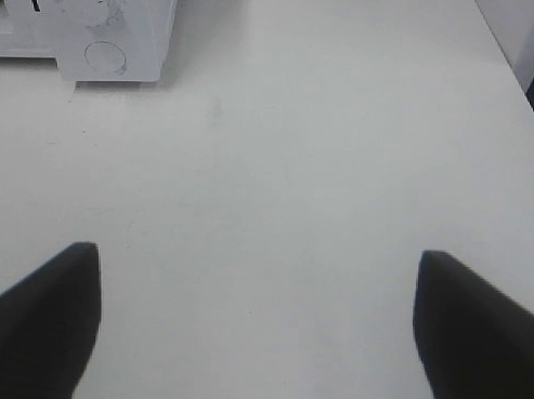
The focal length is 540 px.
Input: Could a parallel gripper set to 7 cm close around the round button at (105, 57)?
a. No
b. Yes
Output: b
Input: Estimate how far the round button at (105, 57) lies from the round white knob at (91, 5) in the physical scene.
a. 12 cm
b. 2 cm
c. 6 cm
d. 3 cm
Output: c
